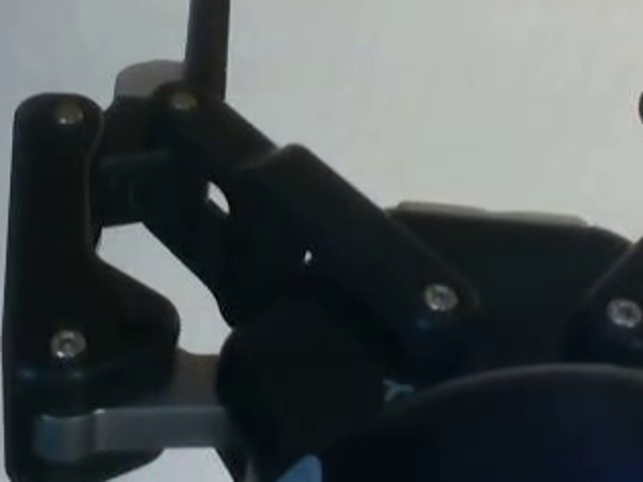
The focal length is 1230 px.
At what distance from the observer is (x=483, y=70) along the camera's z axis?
1.756 feet

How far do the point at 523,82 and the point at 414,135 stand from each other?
5.3 centimetres

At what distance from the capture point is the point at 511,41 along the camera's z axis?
52.6 centimetres

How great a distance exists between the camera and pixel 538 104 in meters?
0.55

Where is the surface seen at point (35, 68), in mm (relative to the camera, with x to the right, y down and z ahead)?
(-123, -75, 526)

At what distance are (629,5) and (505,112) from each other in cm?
7.0

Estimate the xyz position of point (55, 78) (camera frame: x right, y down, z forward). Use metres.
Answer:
(-0.115, -0.071, 0.530)

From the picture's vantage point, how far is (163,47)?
521 millimetres

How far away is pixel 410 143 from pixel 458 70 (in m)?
0.04

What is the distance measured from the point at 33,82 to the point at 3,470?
274mm

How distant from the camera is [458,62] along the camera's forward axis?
0.53 meters

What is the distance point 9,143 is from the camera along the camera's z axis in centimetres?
55.2

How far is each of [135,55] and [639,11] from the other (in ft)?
0.69

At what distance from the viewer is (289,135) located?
0.56 m

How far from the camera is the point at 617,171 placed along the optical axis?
57.5 centimetres

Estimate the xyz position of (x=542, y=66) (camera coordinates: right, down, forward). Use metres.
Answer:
(0.094, -0.075, 0.535)

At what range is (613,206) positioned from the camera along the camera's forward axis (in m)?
0.59
